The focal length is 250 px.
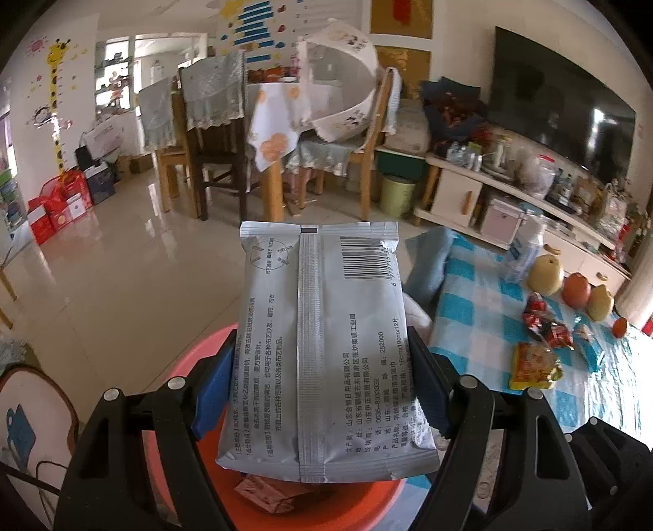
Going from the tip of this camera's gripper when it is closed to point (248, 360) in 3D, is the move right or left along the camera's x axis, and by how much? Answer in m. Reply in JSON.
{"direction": "left", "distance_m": 0.031}

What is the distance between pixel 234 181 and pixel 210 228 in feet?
1.005

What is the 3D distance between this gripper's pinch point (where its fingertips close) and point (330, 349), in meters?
0.031

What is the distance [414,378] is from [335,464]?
0.156ft

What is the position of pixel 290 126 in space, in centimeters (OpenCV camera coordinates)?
(-15.0, -65.1, 102.9)

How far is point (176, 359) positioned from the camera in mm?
697

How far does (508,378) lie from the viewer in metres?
0.230

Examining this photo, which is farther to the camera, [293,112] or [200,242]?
[200,242]

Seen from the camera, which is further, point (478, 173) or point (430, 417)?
point (478, 173)

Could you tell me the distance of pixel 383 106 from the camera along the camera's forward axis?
1.039 meters

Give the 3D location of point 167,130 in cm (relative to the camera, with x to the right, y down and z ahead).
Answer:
(-84.7, -74.0, 102.5)

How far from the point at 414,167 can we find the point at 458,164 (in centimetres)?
27.6

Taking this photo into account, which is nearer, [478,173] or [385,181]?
[478,173]

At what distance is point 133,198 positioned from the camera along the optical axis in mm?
1783

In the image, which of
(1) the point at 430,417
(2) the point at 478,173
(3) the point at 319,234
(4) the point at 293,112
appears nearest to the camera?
(1) the point at 430,417

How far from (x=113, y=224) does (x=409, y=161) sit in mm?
2161

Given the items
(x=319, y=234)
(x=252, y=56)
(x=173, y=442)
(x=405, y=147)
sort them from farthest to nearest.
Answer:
1. (x=252, y=56)
2. (x=405, y=147)
3. (x=319, y=234)
4. (x=173, y=442)

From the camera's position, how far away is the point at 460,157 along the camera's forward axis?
3.586 feet

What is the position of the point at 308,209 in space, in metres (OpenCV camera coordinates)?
(-0.089, -0.362, 1.557)

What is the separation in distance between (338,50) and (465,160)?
0.846 metres

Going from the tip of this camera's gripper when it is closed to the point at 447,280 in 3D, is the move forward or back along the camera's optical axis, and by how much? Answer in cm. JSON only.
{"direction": "forward", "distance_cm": 25.0}

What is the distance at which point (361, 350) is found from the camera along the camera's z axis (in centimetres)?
9.9

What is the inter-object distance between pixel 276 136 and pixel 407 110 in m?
0.822

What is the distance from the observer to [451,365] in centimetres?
8.1

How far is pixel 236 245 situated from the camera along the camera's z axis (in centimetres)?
121.9

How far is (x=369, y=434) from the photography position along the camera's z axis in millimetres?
79

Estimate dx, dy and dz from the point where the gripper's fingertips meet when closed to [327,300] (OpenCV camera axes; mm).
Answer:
(3, -20, -18)
